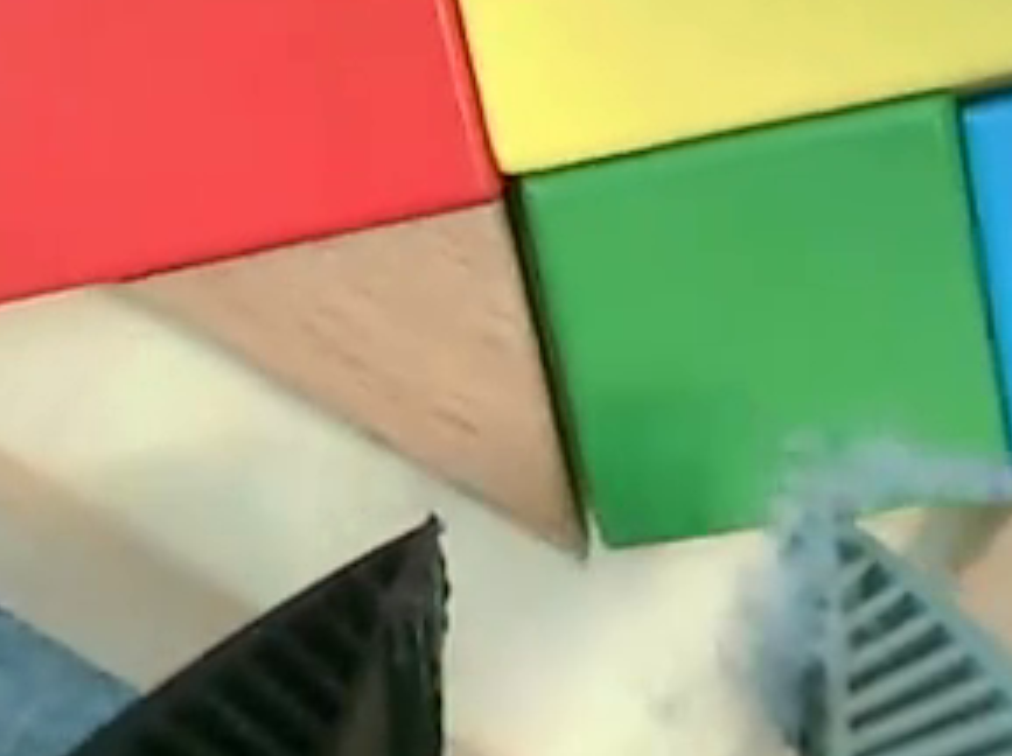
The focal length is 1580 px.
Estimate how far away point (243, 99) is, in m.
0.134
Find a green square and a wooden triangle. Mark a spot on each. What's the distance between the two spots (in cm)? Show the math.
Green square: at (758, 295), depth ~ 13.3 cm
Wooden triangle: at (393, 323), depth ~ 13.8 cm
Difference in the image plane ~ 3.1 cm
Depth difference = 13.8 - 13.3 = 0.5 cm
Total distance = sqrt(difference in the image plane**2 + depth difference**2) = sqrt(3.1**2 + 0.5**2) = 3.1 cm
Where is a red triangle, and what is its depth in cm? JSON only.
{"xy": [190, 57], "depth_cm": 13.3}
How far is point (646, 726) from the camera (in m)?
0.155
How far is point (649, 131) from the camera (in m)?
0.130
